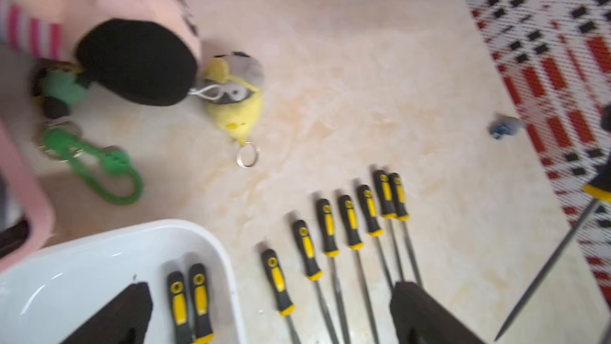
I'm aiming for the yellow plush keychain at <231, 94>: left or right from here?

Left.

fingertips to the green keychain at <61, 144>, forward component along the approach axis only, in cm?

14.0 cm.

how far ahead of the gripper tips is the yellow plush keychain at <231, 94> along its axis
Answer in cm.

18.8 cm.

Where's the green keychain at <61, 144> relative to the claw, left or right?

Left.

